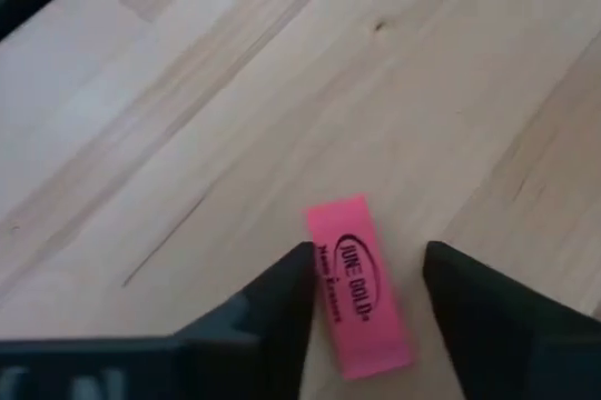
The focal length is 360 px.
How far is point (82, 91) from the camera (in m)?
0.12
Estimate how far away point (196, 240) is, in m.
0.10
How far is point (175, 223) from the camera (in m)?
0.10
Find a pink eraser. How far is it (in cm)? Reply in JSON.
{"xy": [362, 310], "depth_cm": 9.5}
